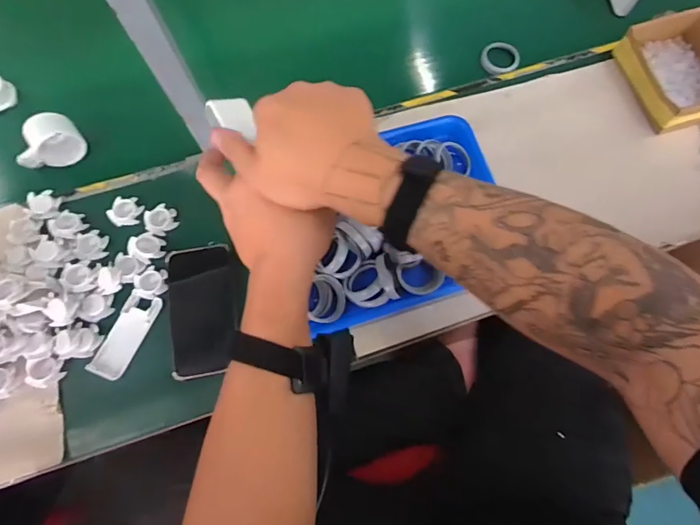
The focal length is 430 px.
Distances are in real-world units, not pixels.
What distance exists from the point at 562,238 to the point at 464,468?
50.4cm

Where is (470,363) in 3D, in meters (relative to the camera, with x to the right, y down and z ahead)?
(0.191, 0.159, 0.657)

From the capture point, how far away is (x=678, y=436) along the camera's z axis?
21.4cm

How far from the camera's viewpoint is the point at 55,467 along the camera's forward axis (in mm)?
528

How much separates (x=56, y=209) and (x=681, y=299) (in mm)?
712

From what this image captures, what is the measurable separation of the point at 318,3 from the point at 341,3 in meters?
0.066

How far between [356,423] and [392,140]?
0.438 m

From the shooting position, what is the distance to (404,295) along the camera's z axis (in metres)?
0.545

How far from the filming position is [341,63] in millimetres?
1237

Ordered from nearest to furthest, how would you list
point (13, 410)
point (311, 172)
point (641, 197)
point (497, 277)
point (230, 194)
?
point (497, 277) < point (311, 172) < point (230, 194) < point (13, 410) < point (641, 197)

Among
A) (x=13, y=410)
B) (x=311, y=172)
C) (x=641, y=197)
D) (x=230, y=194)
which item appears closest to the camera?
(x=311, y=172)

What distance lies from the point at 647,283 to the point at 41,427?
2.092 ft

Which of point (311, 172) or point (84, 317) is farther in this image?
point (84, 317)

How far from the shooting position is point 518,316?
270 mm

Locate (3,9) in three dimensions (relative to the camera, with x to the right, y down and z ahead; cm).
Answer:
(-66.0, -48.7, 88.7)

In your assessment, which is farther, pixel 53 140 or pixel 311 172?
pixel 53 140

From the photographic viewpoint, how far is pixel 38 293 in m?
0.561

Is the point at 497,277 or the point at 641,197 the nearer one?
the point at 497,277

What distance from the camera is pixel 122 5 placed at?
389 millimetres

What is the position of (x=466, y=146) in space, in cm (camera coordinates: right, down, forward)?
(17.3, -17.1, 61.7)

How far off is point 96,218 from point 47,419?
25.7 cm

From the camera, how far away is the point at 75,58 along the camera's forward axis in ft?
3.207

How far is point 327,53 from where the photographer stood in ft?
4.053
